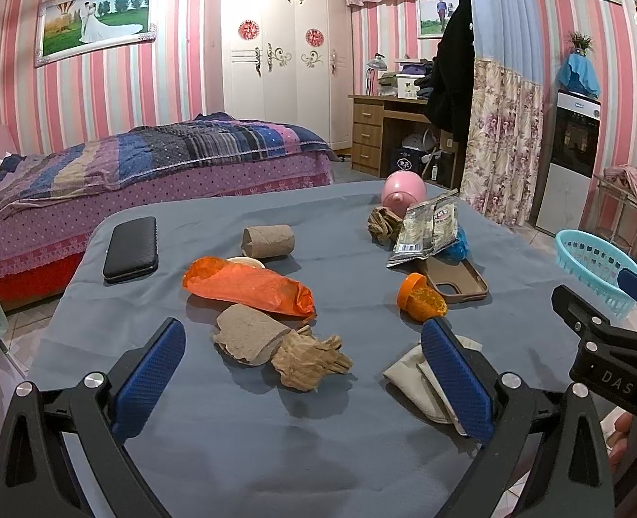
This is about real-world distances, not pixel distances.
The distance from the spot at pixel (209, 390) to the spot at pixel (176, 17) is 11.1ft.
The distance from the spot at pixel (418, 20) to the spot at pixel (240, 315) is 10.1ft.
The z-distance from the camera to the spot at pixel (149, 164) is 3.2ft.
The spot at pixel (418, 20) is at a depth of 6.4ft.
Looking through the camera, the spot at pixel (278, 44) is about 7.3ft away.
